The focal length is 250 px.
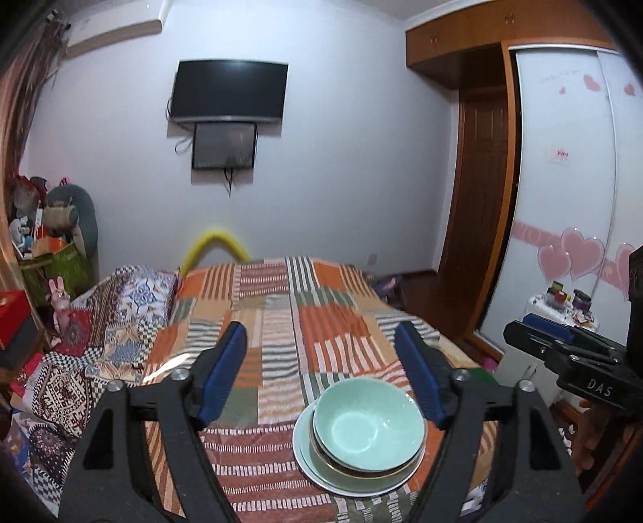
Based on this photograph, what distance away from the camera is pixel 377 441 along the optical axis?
26.5 cm

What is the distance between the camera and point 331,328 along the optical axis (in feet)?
1.954

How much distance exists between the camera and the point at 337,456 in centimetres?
20.7

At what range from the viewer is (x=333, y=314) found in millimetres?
671

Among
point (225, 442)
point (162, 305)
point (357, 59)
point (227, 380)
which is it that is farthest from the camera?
point (357, 59)

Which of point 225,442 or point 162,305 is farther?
point 162,305

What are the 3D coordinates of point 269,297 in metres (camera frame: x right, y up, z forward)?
(-0.174, -0.125, 0.799)

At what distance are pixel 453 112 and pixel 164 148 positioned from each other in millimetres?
2593

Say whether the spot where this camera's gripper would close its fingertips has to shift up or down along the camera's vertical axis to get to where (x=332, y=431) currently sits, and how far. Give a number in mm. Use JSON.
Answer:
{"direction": "down", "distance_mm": 196}

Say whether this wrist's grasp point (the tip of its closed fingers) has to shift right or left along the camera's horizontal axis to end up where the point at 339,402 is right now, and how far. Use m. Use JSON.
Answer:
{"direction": "right", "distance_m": 0.024}

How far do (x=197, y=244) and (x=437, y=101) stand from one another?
8.096 ft

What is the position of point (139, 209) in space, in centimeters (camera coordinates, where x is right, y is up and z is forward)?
(-120.6, 33.0, 127.4)

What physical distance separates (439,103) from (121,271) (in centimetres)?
277.8

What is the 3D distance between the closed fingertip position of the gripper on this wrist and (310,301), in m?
0.629

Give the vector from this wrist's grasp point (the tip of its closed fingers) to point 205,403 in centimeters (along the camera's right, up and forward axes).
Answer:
(-4.3, -1.8, -5.9)

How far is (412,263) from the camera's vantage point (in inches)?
94.72

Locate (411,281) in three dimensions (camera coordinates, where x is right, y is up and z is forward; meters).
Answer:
(0.902, -0.214, 2.394)

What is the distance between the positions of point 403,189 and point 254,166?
1.284 meters

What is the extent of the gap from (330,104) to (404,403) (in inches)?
71.65

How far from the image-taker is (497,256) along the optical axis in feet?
3.957

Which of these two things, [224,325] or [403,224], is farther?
[403,224]

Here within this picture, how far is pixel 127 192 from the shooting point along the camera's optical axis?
1202mm

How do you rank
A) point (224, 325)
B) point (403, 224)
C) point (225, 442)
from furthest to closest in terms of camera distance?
point (403, 224) > point (224, 325) > point (225, 442)

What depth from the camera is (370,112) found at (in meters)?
1.668

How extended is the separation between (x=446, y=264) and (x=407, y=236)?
0.554 metres

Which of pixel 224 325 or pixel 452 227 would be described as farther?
pixel 452 227

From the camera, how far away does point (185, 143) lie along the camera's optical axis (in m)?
1.268
